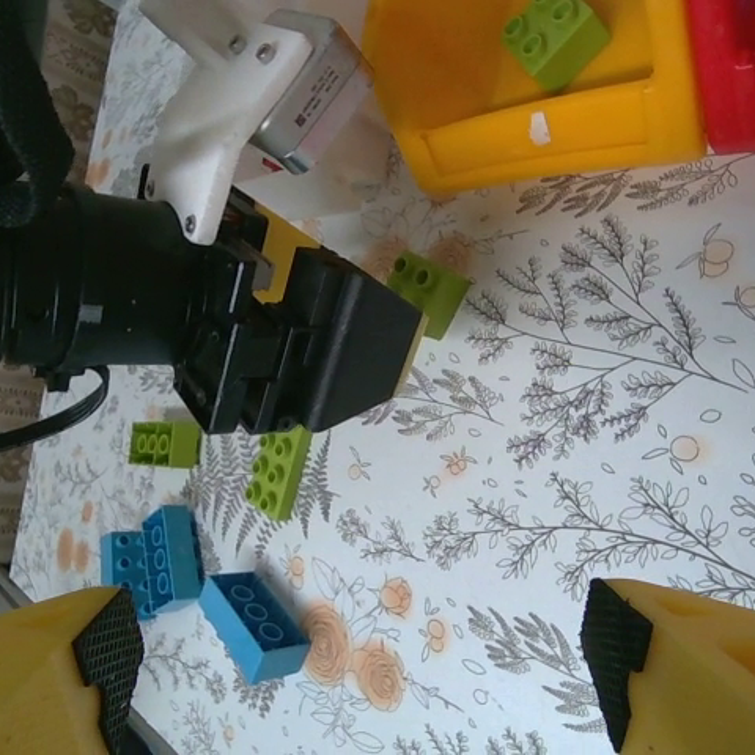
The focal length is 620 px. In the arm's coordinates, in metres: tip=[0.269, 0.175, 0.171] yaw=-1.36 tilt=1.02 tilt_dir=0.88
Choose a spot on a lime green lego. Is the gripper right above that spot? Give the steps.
Lime green lego: pixel (431, 287)
Going straight down, the gripper lands at: (702, 578)
Offset right in the image: about -0.084 m
Offset up in the image: about 0.126 m
Image right, in the arm's axes = (cos(yaw), sin(yaw)) = (cos(-1.36), sin(-1.36)) = (0.209, -0.978)
Image up, in the arm's axes = (-sin(yaw), cos(yaw)) = (0.978, 0.209)
Move = offset right * image right + offset up * image up = -0.084 * (0.209, -0.978) + 0.126 * (0.978, 0.209) = (0.106, 0.108) m
Goal = tip + move = (0.269, 0.175) + (0.106, 0.108) = (0.375, 0.283) m
Distance to move = sqrt(0.106^2 + 0.108^2) = 0.151 m
Lined up (within 0.02 m)? 0.151 >= 0.02, so no
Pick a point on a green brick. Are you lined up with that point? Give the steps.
Green brick: pixel (277, 471)
Going straight down, the gripper lands at: (702, 578)
Offset right in the image: about -0.205 m
Offset up in the image: about 0.058 m
Image right, in the arm's axes = (cos(yaw), sin(yaw)) = (cos(-1.36), sin(-1.36)) = (0.209, -0.978)
Image up, in the arm's axes = (-sin(yaw), cos(yaw)) = (0.978, 0.209)
Move = offset right * image right + offset up * image up = -0.205 * (0.209, -0.978) + 0.058 * (0.978, 0.209) = (0.014, 0.213) m
Goal = tip + move = (0.269, 0.175) + (0.014, 0.213) = (0.283, 0.388) m
Distance to move = sqrt(0.014^2 + 0.213^2) = 0.213 m
Lined up (within 0.02 m)? 0.213 >= 0.02, so no
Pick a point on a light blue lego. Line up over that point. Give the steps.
Light blue lego: pixel (266, 645)
Going straight down, the gripper lands at: (702, 578)
Offset right in the image: about -0.202 m
Offset up in the image: about -0.031 m
Image right, in the arm's axes = (cos(yaw), sin(yaw)) = (cos(-1.36), sin(-1.36)) = (0.209, -0.978)
Image up, in the arm's axes = (-sin(yaw), cos(yaw)) = (0.978, 0.209)
Move = offset right * image right + offset up * image up = -0.202 * (0.209, -0.978) + (-0.031) * (0.978, 0.209) = (-0.073, 0.191) m
Goal = tip + move = (0.269, 0.175) + (-0.073, 0.191) = (0.196, 0.366) m
Distance to move = sqrt((-0.073)^2 + 0.191^2) = 0.204 m
Lined up before the move (within 0.02 m)? 0.204 >= 0.02, so no
